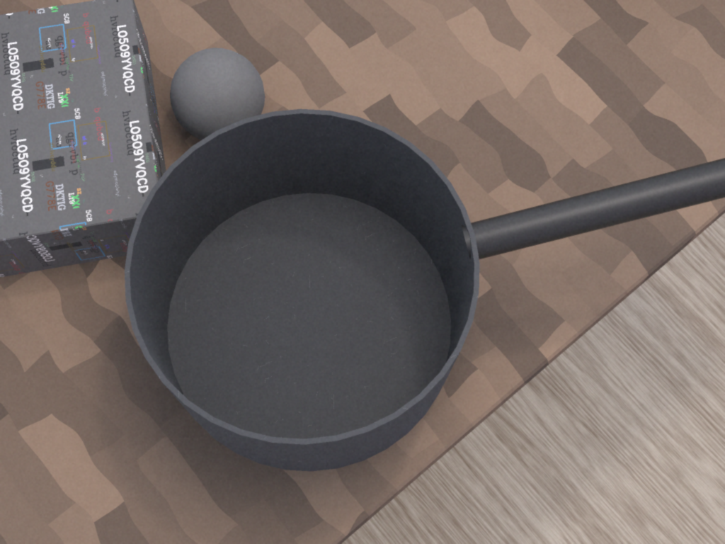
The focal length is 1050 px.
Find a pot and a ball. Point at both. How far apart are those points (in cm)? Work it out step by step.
Pot: at (330, 279), depth ≈ 70.5 cm
Ball: at (215, 91), depth ≈ 68.6 cm
Offset across the image ≈ 14.4 cm
Depth offset = 70.5 − 68.6 = 1.9 cm
Distance = √(offset across the image² + depth offset²) = √(14.4² + 1.9²) = 14.5 cm
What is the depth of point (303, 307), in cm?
69.9
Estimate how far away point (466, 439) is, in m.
1.446
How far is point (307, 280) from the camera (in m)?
0.705
